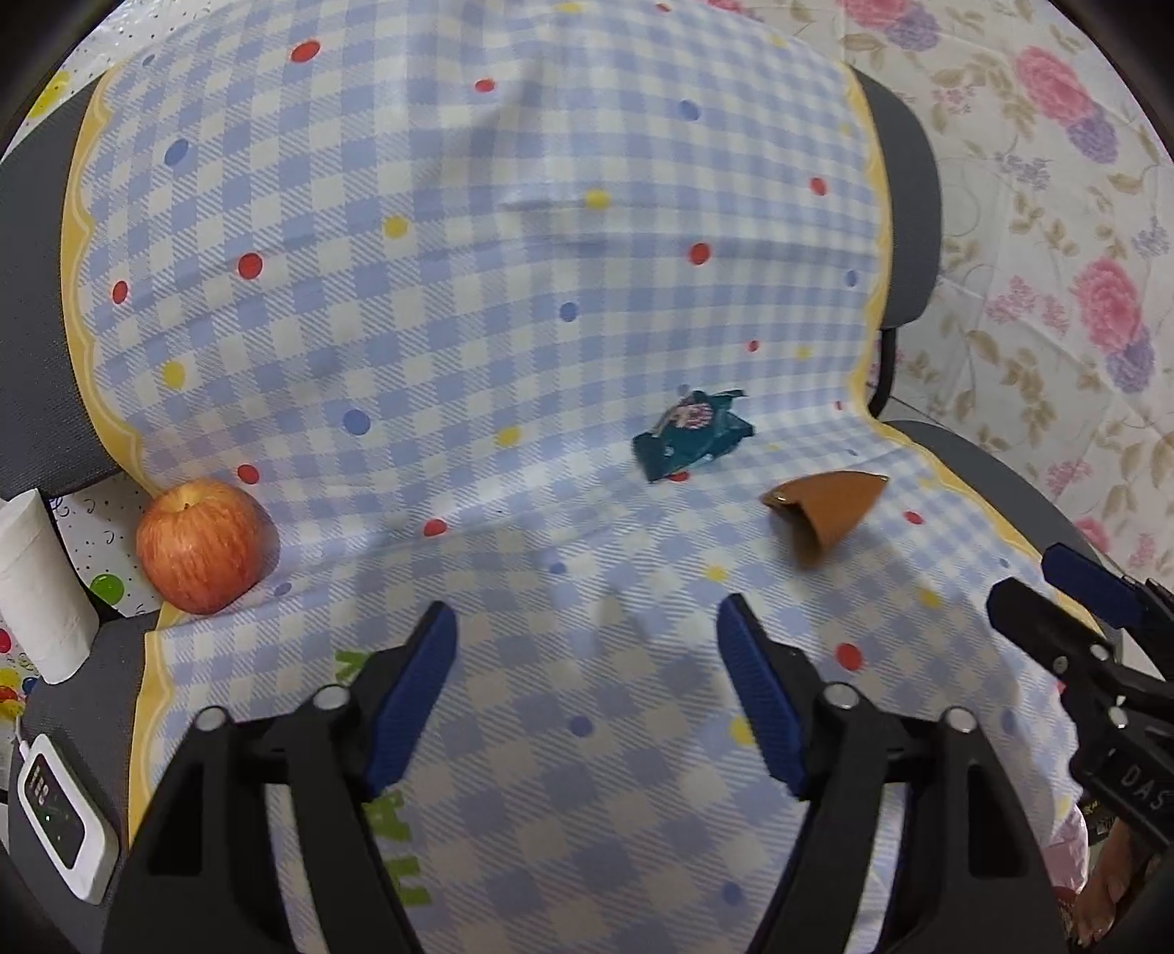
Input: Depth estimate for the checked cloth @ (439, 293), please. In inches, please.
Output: 7.6 in.
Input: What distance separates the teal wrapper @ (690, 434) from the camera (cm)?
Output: 27.0 cm.
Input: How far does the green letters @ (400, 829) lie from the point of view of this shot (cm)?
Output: 11.4 cm.
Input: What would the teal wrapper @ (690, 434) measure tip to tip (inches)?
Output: 2.8 in.
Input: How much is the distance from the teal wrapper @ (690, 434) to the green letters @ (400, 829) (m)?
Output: 0.252 m.
